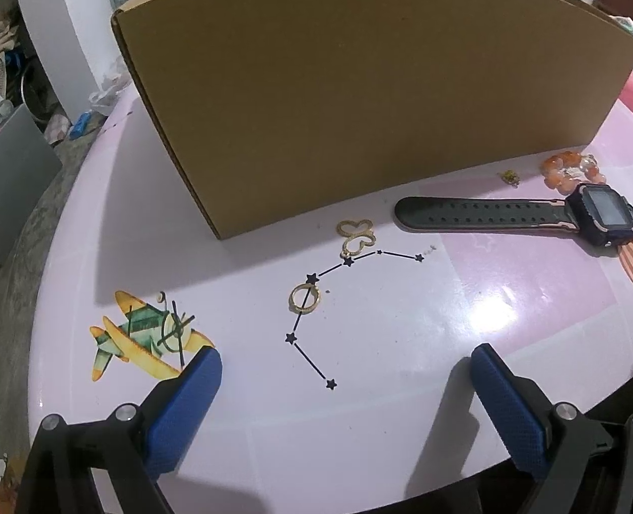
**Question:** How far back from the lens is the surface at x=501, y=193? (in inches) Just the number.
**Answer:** 5.9

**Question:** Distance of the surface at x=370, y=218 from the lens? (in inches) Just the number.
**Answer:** 5.8

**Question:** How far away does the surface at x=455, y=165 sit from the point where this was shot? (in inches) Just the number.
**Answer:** 6.0

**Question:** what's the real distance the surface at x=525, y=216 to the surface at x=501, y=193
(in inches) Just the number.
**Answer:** 0.8

